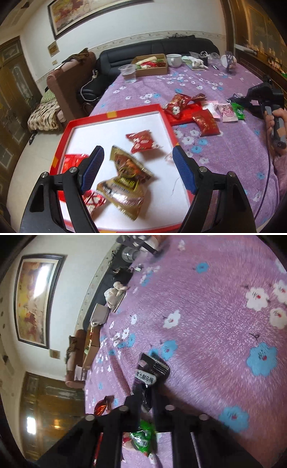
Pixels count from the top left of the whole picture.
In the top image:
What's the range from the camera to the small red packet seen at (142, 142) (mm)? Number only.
186
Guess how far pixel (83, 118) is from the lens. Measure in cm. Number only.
28.4
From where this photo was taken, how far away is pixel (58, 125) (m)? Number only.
1.292
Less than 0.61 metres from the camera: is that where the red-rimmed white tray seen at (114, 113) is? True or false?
true
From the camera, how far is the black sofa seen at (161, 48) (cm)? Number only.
126.7
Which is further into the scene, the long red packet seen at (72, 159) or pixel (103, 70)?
pixel (103, 70)
